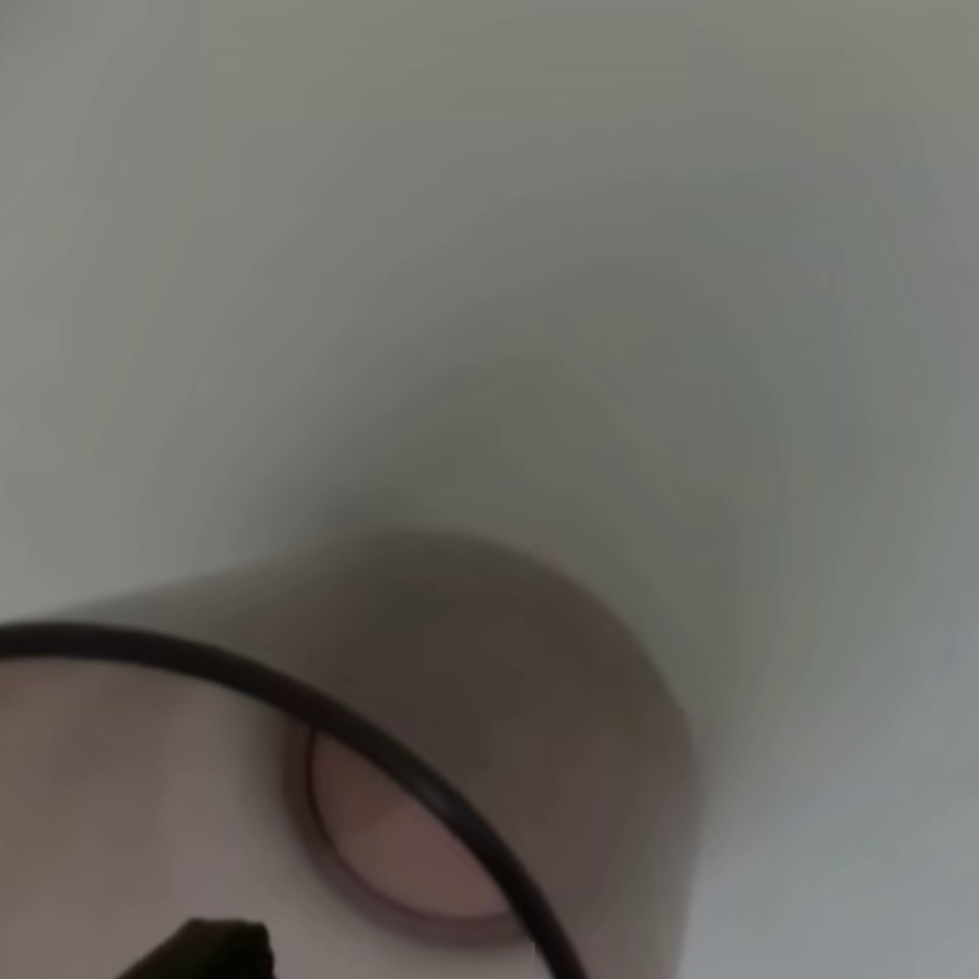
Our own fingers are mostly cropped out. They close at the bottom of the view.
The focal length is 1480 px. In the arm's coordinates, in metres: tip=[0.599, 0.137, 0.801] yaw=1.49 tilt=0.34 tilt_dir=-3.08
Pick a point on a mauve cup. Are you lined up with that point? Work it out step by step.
Mauve cup: at (442, 926)
Spot straight below the gripper: (756, 788)
Error right in the image ≈ -0.042 m
Error up in the image ≈ -0.018 m
Image right, in the arm's axes = (cos(yaw), sin(yaw)) = (cos(1.49), sin(1.49)) = (0.081, 0.997)
Image up, in the arm's axes = (-sin(yaw), cos(yaw)) = (-0.997, 0.081)
Move = error right × image right + error up × image up = -0.042 × (0.081, 0.997) + (-0.018) × (-0.997, 0.081) = (0.015, -0.043) m
Goal = tip + move = (0.599, 0.137) + (0.015, -0.043) = (0.614, 0.094) m
Length of the move = √(0.015² + (-0.043)²) = 0.046 m
Lined up (within 0.02 m)? 0.046 ≥ 0.02, so no
